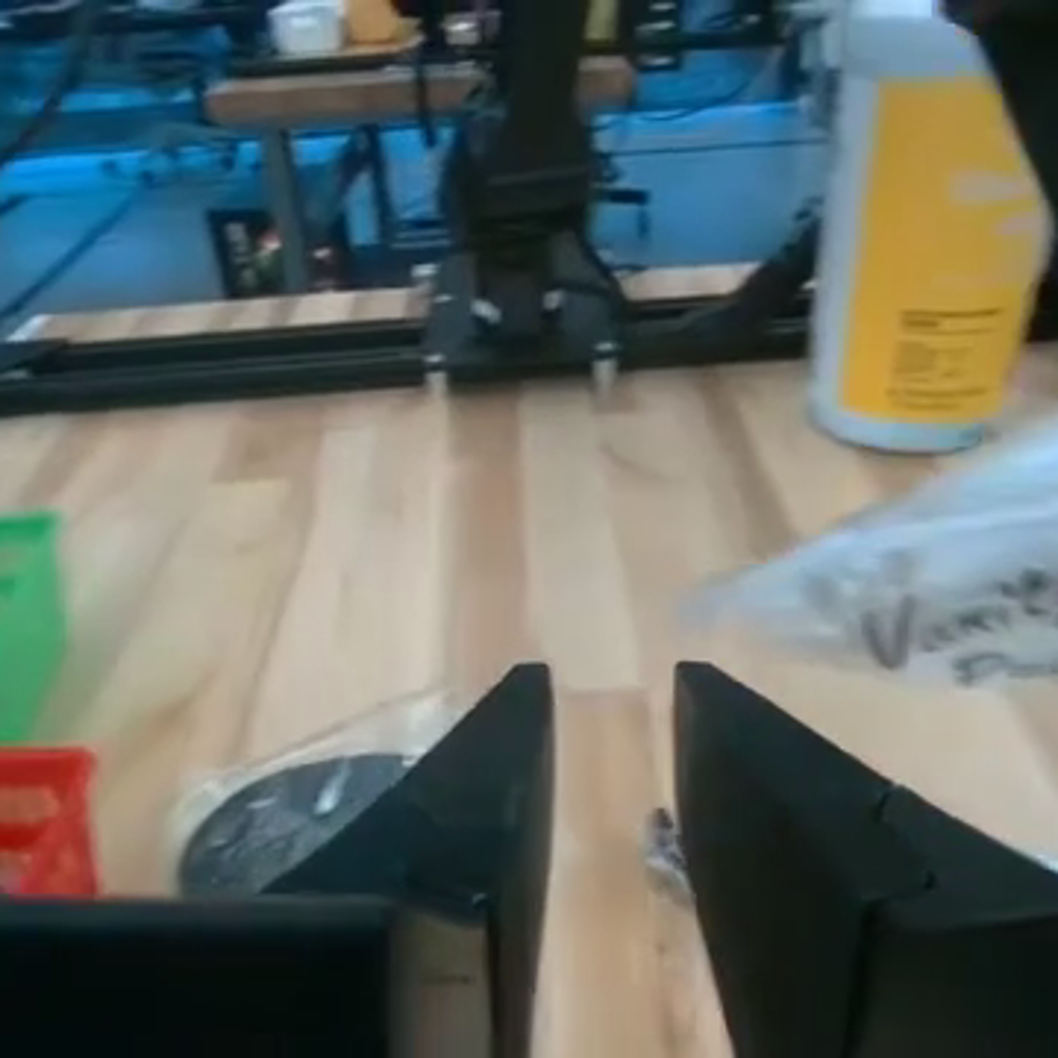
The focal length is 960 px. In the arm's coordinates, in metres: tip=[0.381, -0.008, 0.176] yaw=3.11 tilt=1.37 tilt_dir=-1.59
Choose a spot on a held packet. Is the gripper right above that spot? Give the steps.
Held packet: pixel (1003, 589)
Where the gripper would land: below the image
Offset right in the image ~ 0.065 m
Offset up in the image ~ 0.046 m
Image right, in the arm's axes = (cos(yaw), sin(yaw)) = (cos(3.11), sin(3.11)) = (-1.000, 0.032)
Image up, in the arm's axes = (-sin(yaw), cos(yaw)) = (-0.032, -1.000)
Move = offset right * image right + offset up * image up = 0.065 * (-1.000, 0.032) + 0.046 * (-0.032, -1.000) = (-0.066, -0.044) m
Target = tip + move = (0.381, -0.008) + (-0.066, -0.044) = (0.315, -0.052) m
Distance to move = sqrt((-0.066)**2 + (-0.044)**2) = 0.079 m
Lined up (within 0.02 m)? 0.079 >= 0.02, so no
